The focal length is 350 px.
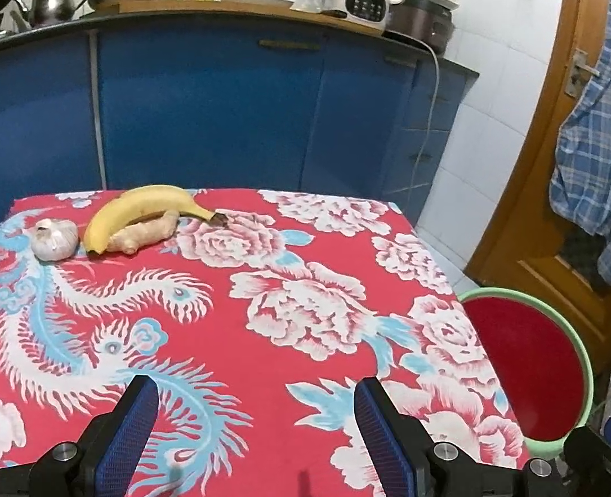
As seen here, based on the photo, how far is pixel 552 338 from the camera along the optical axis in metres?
0.40

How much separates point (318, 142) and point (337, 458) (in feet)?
2.43

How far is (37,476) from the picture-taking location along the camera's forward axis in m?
0.05

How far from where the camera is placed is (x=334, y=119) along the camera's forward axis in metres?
0.81

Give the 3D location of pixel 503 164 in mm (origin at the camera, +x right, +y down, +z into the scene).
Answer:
(763, -338, 1154)

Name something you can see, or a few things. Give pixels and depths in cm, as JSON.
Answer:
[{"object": "bench", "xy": [312, 299], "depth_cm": 32.6}, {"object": "ginger root", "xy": [143, 234], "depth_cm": 33.0}, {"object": "garlic", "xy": [56, 239], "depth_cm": 28.3}]

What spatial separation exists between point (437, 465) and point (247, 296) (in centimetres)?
25.9

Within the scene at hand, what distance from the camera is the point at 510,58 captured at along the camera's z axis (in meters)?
0.97

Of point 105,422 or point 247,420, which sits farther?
point 247,420

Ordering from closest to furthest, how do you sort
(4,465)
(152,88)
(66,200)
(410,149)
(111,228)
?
(4,465), (111,228), (66,200), (152,88), (410,149)

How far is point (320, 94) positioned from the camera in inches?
29.12

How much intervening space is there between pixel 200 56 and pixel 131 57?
120 mm

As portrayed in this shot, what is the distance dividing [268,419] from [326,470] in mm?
55

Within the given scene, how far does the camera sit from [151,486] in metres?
0.16

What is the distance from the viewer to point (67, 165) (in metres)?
0.46

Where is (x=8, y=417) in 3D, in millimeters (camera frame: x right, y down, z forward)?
(-213, 118, 160)

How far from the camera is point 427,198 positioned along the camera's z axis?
1450 mm

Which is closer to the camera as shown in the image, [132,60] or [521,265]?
[132,60]
